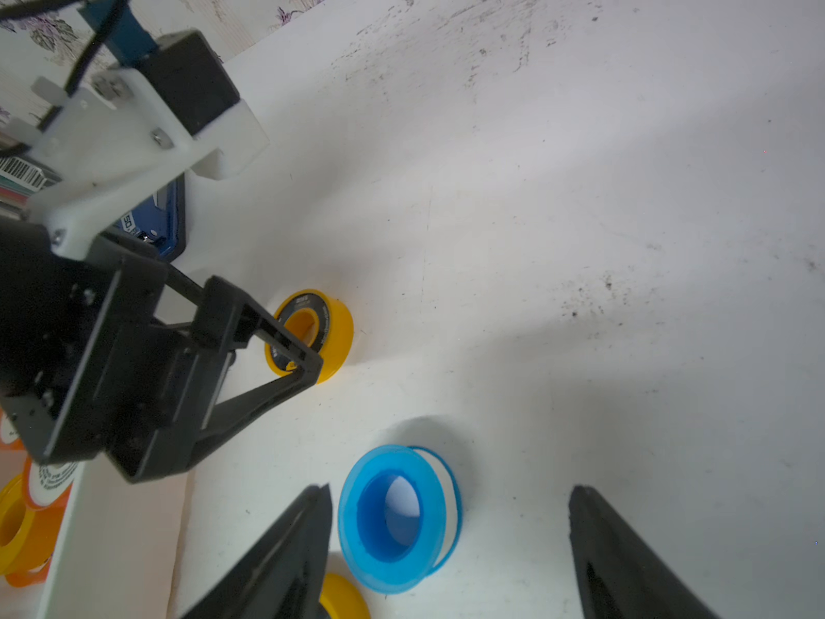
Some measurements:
[request] Move the end effector until it points at the yellow sealing tape spool at (337,589) — how far in each direction, sideways and vertical? No need to be exact.
[reply] Left: 51mm, then down: 98mm
[request] I need the approach-axis distance from the fingertips to the yellow sealing tape spool at (337,589). No need to be exact.
[reply] Approximately 29mm
